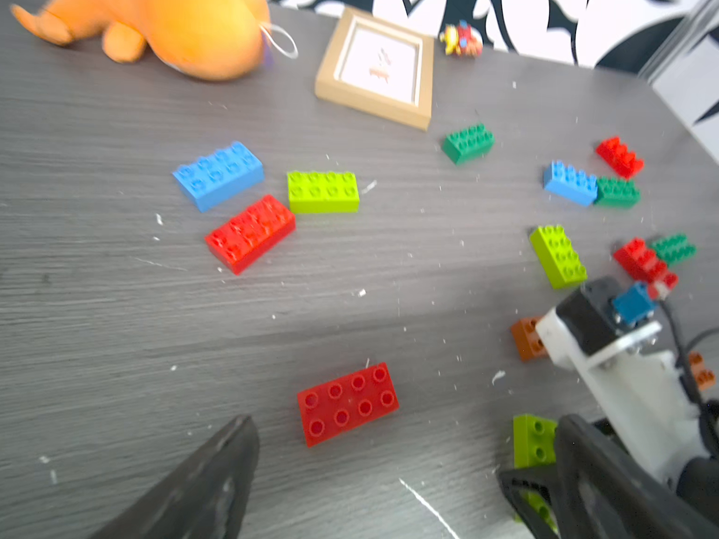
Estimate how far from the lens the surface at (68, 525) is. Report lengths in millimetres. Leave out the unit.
192
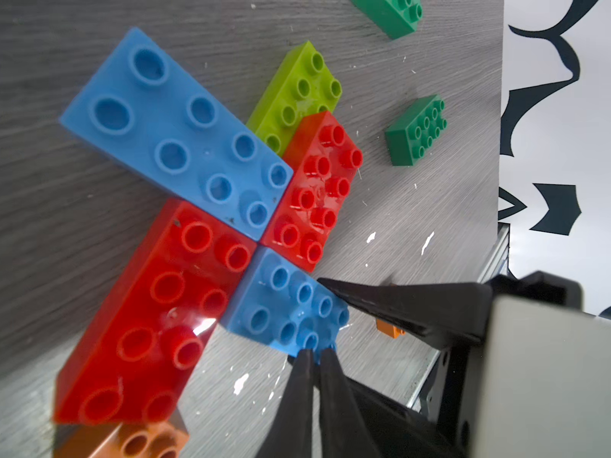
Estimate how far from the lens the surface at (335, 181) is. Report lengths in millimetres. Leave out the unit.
113
